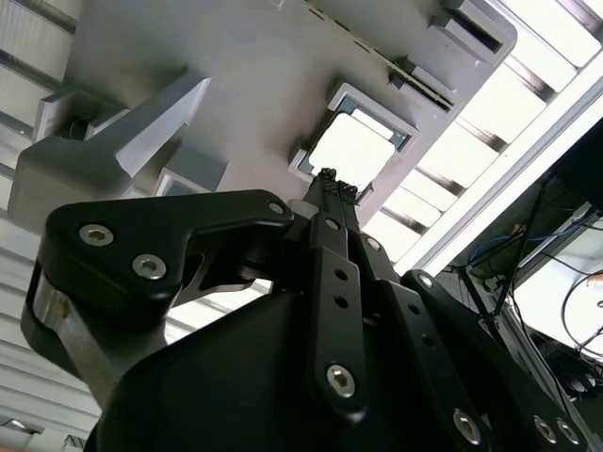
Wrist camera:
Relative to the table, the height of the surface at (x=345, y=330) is 0.184 m.
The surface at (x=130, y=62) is 0.000 m above the table.
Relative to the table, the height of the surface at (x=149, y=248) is 0.173 m.
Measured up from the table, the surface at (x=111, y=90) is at 0.000 m.
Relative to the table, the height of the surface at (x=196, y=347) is 0.192 m.
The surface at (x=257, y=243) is 0.148 m above the table.
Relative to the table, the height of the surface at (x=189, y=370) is 0.197 m.
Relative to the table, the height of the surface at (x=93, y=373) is 0.193 m.
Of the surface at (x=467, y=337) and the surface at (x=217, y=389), the surface at (x=217, y=389) is higher.
